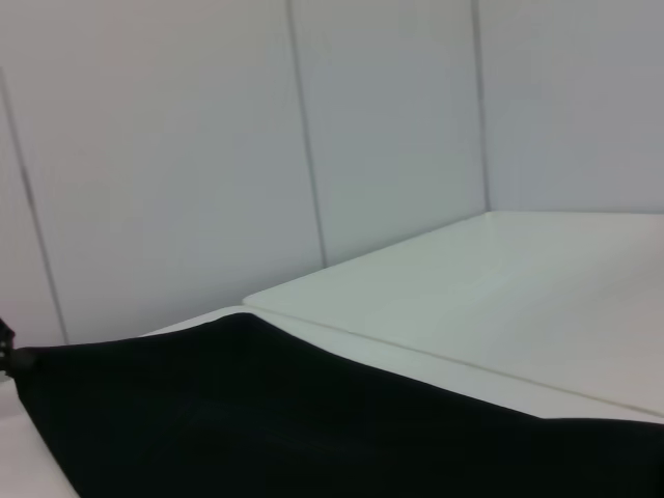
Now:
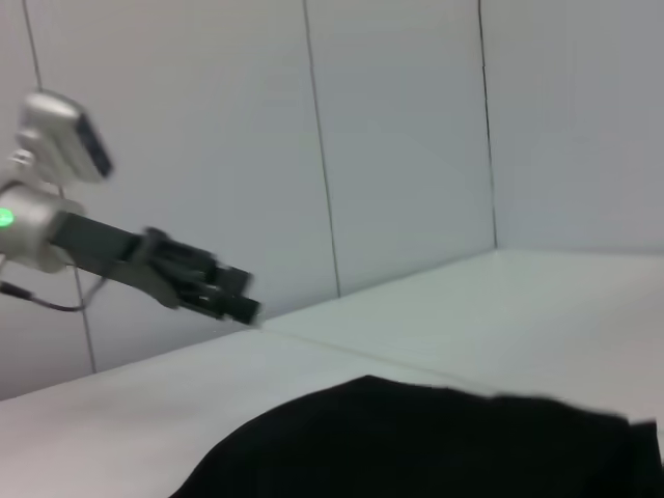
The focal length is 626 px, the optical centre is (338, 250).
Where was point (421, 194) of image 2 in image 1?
[408, 156]
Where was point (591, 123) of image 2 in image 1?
[585, 76]
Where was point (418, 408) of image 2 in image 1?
[400, 394]
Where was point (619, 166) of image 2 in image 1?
[615, 121]
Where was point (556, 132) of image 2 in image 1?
[549, 86]
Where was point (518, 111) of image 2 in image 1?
[508, 65]
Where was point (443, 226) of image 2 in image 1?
[432, 189]
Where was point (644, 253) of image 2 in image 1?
[641, 212]
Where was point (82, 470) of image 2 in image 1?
[43, 472]
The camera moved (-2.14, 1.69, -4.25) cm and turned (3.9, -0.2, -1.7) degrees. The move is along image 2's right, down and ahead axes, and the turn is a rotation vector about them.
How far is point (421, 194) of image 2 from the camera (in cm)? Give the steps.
In image 1: (408, 156)
Lens distortion: small
With the camera's turn undone = (408, 156) rotated by (-3.9, 0.2, 1.7) degrees = (412, 201)
Shift in x = 412 - 421 = -9 px, too small to triangulate
Depth by eye: about 116.6 cm
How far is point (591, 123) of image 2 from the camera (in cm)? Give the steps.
In image 1: (585, 76)
Lens distortion: small
With the camera's turn undone = (585, 76) rotated by (-3.9, 0.2, 1.7) degrees = (588, 128)
Shift in y = 128 - 123 = 5 px, too small to triangulate
Depth by eye: about 109.2 cm
